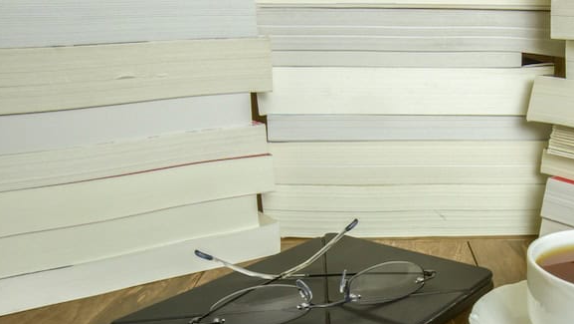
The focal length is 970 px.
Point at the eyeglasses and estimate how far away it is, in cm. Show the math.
Position in the image: (301, 295)
Endpoints: (188, 323), (435, 271)
Size in the image = √((435 − 188)² + (323 − 271)²) = 252 px
Physical size ≈ 13.7 cm
Distance from the camera = focal length × physical size / size in the image = 970 × 13.7 / 252 = 52.7 cm
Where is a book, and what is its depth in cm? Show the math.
Position in the image: (406, 29)
Endpoints: (260, 26), (561, 44)
Size in the image = √((561 − 260)² + (44 − 26)²) = 302 px
Physical size ≈ 20.3 cm
Distance from the camera = focal length × physical size / size in the image = 970 × 20.3 / 302 = 65.2 cm
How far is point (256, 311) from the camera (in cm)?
51.5
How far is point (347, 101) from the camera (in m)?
0.665
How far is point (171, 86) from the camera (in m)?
0.591
